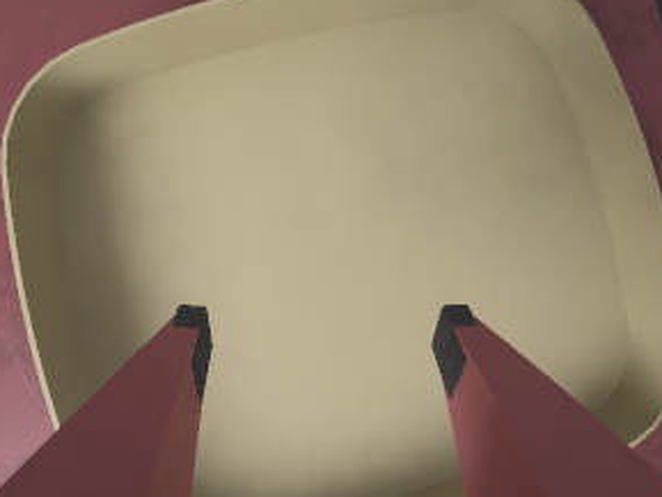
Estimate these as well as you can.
- the spot at column 473, row 120 vs the spot at column 106, row 37 farther: The spot at column 473, row 120
- depth of the tray at column 342, row 239: 210 mm
- the spot at column 461, row 161 camera distance: 219 mm
- depth of the spot at column 273, row 74: 214 mm
- the spot at column 356, row 150 range from camera: 215 mm
